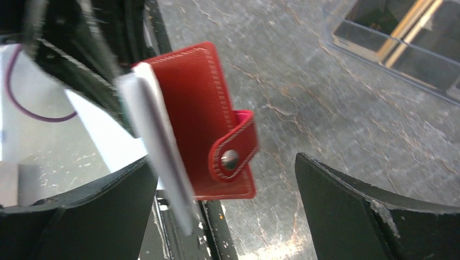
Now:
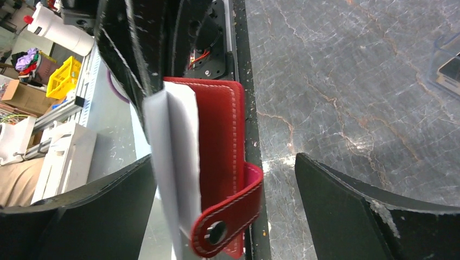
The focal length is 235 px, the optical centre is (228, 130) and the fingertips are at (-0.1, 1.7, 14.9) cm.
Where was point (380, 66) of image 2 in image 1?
[289, 38]
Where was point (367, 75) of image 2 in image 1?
[280, 47]
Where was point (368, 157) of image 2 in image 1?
[295, 121]
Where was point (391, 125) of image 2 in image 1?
[307, 88]
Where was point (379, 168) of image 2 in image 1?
[305, 128]
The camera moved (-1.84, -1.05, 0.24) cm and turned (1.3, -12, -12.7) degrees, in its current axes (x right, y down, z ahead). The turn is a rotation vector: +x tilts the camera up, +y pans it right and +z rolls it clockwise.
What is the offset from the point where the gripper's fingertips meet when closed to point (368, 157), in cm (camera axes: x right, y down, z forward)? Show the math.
Match in image 1: (295, 121)
Lens distortion: small, but there's too little parallax to triangulate reliably
Depth ≈ 26.3 cm
Right of the camera = (x - centre x) · depth / focal length = (368 - 228) · 26.3 / 235 = 15.7 cm
Down from the camera = (y - centre y) · depth / focal length = (157 - 130) · 26.3 / 235 = 3.0 cm
From the fingertips = (right, down, depth) - fingertips = (15.7, 3.0, 26.3) - (-0.1, 1.7, 14.9) = (15.8, 1.3, 11.4) cm
Is that point where the fingertips would close? no
